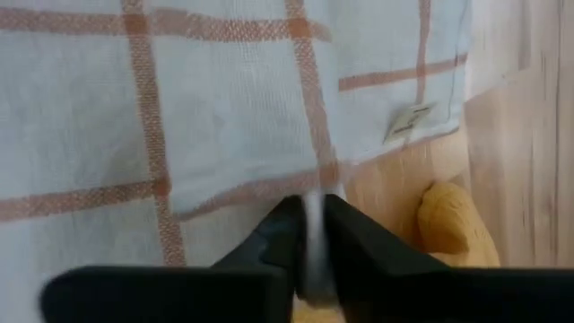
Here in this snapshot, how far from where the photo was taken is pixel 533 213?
0.286 meters

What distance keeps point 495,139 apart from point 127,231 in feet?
0.894

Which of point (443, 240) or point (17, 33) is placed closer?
point (17, 33)

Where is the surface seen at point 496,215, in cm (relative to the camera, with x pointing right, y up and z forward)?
(19.0, -5.1, 25.9)

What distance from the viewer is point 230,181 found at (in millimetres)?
129

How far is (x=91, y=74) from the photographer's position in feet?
0.340

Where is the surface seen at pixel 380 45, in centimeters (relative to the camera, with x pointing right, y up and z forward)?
(5.3, 6.3, 16.1)

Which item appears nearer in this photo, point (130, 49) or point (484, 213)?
point (130, 49)

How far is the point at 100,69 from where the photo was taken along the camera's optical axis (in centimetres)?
10.4

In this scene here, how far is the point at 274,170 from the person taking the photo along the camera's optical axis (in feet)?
0.441

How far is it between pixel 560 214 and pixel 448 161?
20.3cm

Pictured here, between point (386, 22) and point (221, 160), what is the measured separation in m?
0.118

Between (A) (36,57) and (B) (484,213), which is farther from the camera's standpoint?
(B) (484,213)

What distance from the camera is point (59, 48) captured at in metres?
0.099

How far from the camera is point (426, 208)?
8.08 inches

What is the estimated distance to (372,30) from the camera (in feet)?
0.514

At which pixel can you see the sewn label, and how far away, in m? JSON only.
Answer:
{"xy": [412, 121], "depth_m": 0.190}

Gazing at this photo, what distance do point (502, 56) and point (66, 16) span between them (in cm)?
27.9
